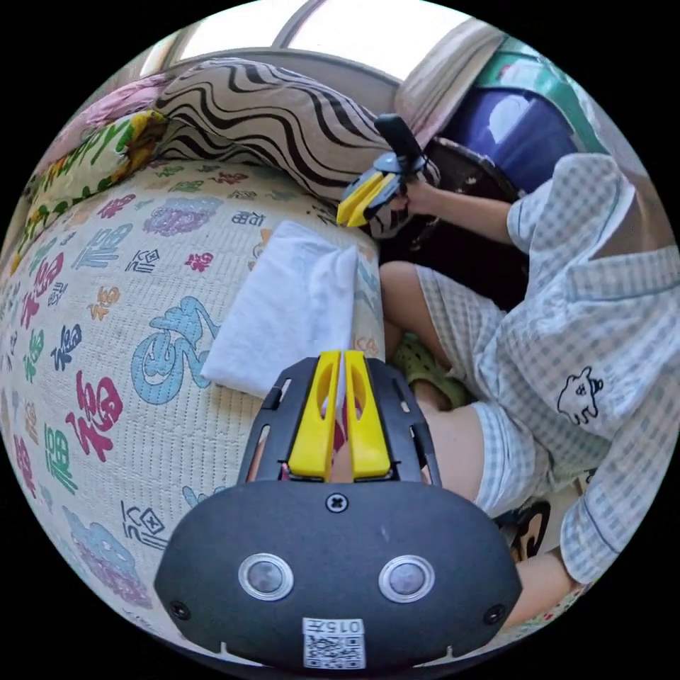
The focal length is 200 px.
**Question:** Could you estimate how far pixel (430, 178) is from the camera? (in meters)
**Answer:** 0.450 m

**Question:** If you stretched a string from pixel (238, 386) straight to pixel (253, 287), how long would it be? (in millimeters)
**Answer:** 162 mm

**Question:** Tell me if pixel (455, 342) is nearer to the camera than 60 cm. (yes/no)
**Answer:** Yes

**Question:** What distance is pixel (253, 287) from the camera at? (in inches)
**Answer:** 11.8 in

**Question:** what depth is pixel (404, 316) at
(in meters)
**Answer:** 0.471 m

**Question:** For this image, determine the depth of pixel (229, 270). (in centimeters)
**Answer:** 30.6 cm

